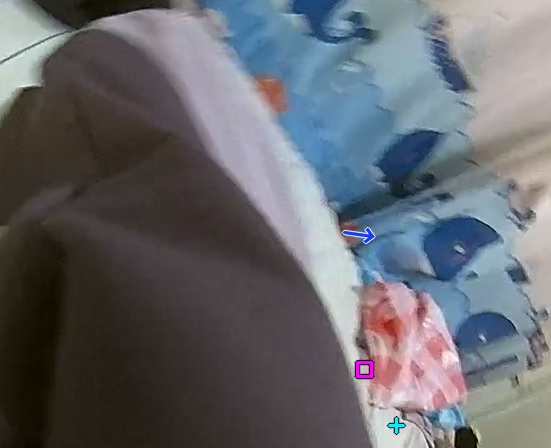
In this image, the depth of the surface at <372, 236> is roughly 4 ft.
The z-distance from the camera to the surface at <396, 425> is 4 ft.
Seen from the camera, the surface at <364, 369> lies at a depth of 3 ft.
